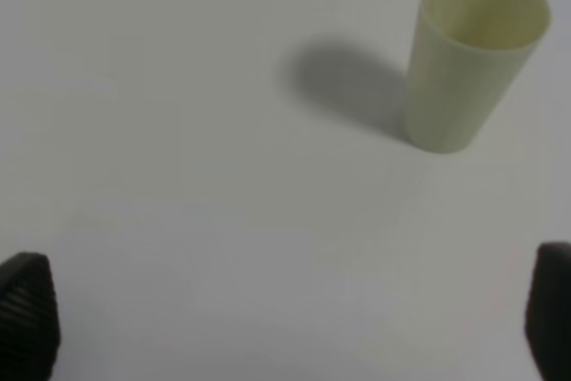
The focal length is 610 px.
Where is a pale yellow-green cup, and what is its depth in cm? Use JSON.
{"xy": [484, 16], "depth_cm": 34.5}
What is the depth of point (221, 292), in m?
0.34
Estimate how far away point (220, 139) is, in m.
0.39
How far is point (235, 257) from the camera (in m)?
0.35
